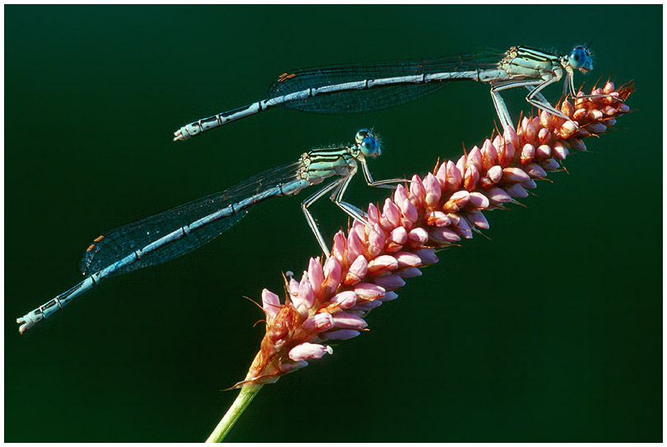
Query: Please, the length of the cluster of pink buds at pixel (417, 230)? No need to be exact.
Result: Looks like 0.04 m.
